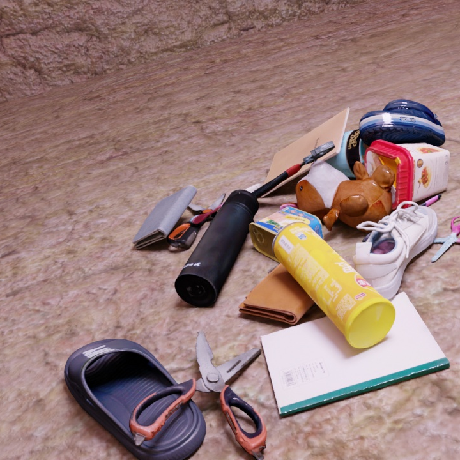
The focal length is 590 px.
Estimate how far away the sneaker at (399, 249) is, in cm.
87.2
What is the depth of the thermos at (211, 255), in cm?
97.9
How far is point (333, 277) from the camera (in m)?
0.753
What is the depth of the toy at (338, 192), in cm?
101.8
